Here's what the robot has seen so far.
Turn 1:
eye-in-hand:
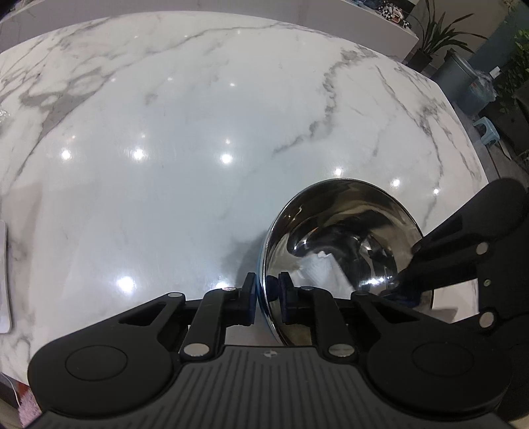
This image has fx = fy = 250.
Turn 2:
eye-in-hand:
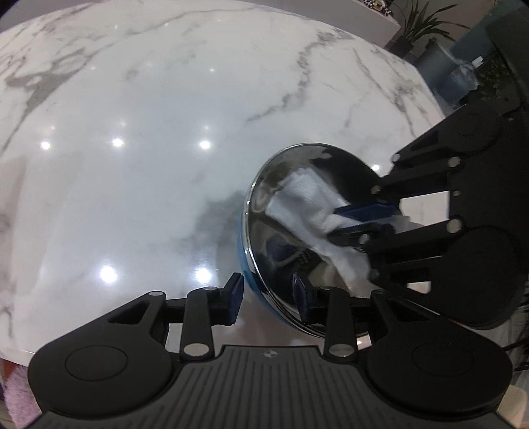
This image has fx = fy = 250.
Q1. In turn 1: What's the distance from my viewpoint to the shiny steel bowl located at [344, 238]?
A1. Around 18.1 centimeters.

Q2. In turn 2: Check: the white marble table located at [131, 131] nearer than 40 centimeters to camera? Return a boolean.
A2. true

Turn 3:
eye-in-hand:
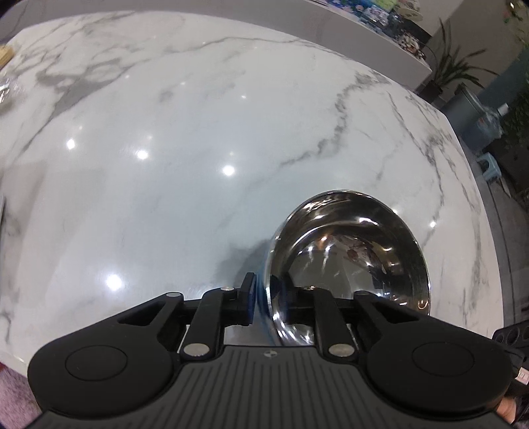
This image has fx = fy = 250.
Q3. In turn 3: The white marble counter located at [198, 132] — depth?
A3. Its depth is about 22.0 centimeters.

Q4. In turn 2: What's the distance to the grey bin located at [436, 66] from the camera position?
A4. The grey bin located at [436, 66] sits about 112.9 centimeters away.

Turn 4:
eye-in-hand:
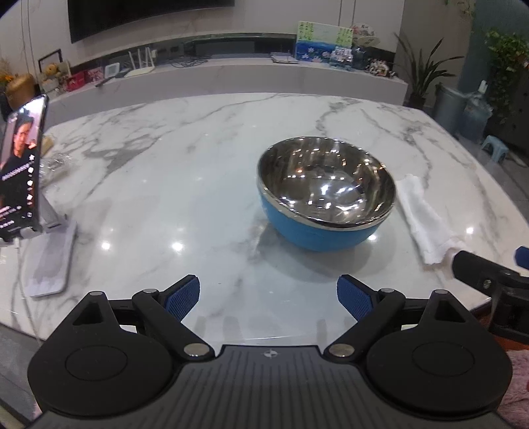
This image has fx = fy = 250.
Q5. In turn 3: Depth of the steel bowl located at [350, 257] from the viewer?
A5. It's roughly 18.7 centimeters from the lens.

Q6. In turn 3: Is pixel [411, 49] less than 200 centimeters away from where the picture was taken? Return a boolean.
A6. true

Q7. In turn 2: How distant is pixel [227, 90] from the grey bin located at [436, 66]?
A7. Approximately 172.2 centimeters.

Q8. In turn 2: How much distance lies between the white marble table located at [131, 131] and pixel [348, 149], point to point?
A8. Roughly 23.1 centimeters.

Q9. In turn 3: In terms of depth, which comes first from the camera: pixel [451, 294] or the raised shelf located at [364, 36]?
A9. Pixel [451, 294] is closer to the camera.

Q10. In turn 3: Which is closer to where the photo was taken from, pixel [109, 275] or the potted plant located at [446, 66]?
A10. The nearer one is pixel [109, 275].

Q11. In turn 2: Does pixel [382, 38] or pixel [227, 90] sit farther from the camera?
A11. That would be pixel [382, 38].

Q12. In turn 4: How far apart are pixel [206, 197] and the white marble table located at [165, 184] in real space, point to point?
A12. Roughly 6.3 centimeters in a straight line.

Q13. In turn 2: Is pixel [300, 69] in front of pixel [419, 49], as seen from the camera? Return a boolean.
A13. true

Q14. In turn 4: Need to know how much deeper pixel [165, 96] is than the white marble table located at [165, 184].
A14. by 98.0 centimeters

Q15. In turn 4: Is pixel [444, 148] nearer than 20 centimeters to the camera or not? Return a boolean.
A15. false

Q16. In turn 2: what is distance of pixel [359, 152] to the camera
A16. About 27.3 centimeters.

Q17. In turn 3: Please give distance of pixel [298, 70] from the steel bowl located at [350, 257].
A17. Roughly 29.0 centimeters.

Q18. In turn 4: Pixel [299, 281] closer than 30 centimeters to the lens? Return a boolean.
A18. true

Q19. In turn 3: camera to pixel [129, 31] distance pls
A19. Somewhere near 25.8 centimeters.

